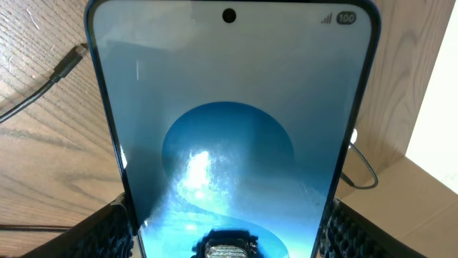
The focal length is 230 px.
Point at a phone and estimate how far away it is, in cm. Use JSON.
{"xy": [232, 76], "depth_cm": 6.7}
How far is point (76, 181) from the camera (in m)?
0.276
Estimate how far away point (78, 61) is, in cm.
19.1
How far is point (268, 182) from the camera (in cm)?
8.3
